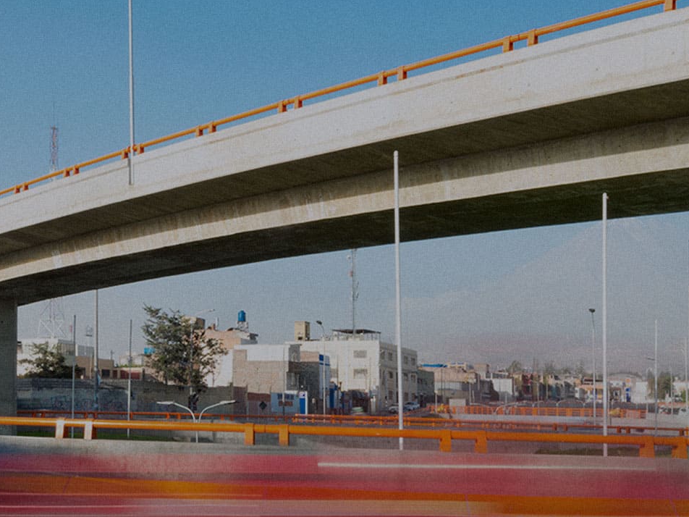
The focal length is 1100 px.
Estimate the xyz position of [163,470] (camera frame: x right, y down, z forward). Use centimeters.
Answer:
(-216, 254, 1309)

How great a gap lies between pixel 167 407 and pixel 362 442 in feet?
155

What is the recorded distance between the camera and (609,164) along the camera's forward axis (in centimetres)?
2399

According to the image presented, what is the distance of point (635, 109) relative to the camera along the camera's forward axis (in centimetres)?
2249

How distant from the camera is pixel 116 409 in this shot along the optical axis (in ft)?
234

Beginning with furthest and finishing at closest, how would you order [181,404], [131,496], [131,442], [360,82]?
[181,404]
[360,82]
[131,442]
[131,496]

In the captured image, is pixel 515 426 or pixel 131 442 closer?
pixel 131 442

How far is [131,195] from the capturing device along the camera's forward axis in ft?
103

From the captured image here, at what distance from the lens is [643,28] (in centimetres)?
2122

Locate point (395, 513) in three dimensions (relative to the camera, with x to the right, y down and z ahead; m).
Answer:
(0.38, 1.92, 8.39)

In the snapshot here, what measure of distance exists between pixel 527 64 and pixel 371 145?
4.53m

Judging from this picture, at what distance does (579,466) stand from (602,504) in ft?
2.95

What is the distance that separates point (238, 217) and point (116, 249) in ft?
20.7

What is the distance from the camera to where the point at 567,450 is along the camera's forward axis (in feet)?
134

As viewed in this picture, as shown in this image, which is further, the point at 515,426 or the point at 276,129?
the point at 515,426

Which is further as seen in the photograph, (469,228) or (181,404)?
(181,404)

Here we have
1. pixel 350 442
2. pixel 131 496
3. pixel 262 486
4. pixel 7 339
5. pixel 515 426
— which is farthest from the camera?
pixel 515 426

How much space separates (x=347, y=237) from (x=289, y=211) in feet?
9.59

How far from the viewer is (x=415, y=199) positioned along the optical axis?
27239 mm

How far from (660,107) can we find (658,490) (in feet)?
42.5

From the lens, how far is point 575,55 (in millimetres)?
22041

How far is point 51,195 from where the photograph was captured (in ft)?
113

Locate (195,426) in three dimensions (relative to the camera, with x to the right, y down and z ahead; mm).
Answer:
(-2567, 2891, 18804)
